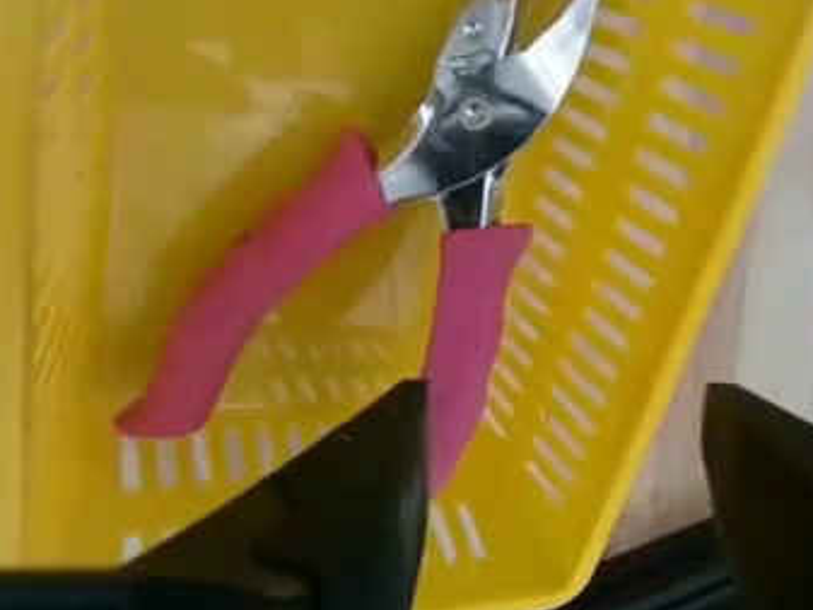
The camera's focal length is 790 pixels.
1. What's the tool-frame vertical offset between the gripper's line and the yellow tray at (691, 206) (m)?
Up: 0.018 m.
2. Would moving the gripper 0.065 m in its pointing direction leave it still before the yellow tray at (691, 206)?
No.
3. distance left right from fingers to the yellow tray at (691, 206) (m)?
Right: 0.025 m.
